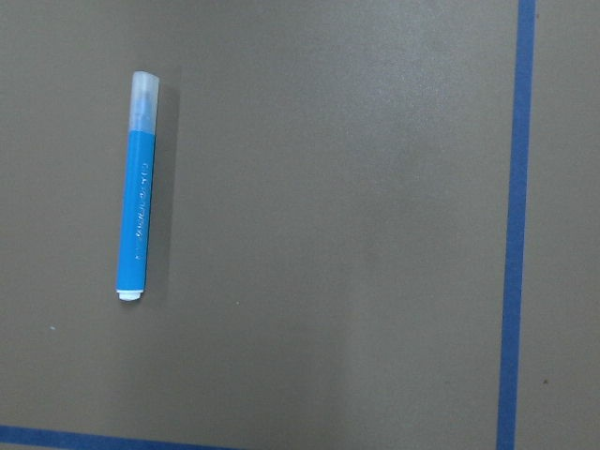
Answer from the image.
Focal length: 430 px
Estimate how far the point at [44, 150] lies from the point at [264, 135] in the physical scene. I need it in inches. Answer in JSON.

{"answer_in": 5.4}

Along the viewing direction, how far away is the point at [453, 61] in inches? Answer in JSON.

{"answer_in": 10.2}

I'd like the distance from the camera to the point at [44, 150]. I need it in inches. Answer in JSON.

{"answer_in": 10.5}

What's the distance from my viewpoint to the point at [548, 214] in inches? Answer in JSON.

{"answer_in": 9.9}

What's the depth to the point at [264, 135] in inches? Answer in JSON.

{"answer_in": 10.3}

